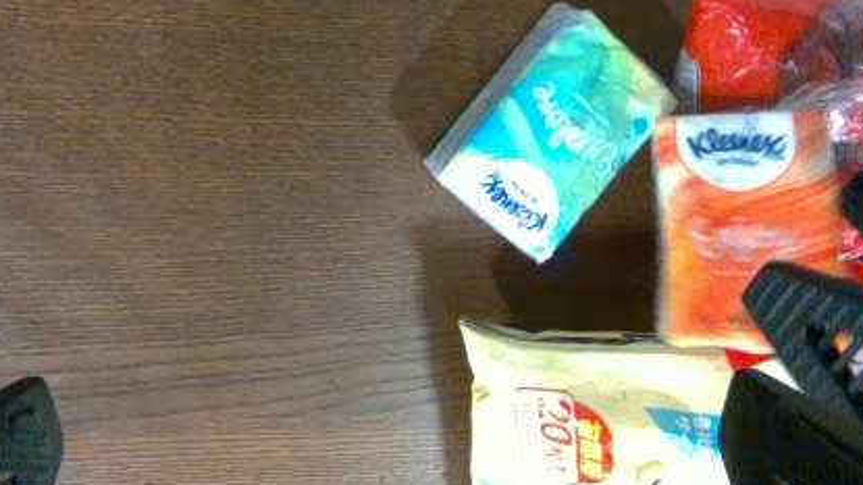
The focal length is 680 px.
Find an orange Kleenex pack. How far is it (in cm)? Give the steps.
Position in the image: (747, 173)
Opposite edges: (745, 113), (750, 351)
Size in the image = √((750 - 745)² + (351 - 113)²) = 238 px
Physical size ≈ 7.4 cm
Depth = focal length · physical size / size in the image = 680 · 7.4 / 238 = 21.1 cm
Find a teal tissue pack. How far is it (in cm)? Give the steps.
Position in the image: (529, 157)
Opposite edges: (480, 215), (623, 44)
Size in the image = √((623 - 480)² + (215 - 44)²) = 223 px
Physical size ≈ 7.5 cm
Depth = focal length · physical size / size in the image = 680 · 7.5 / 223 = 22.9 cm
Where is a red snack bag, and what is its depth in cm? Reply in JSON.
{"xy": [816, 32], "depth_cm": 21.3}
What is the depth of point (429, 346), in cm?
26.9
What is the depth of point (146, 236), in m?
0.239
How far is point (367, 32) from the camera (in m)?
0.237
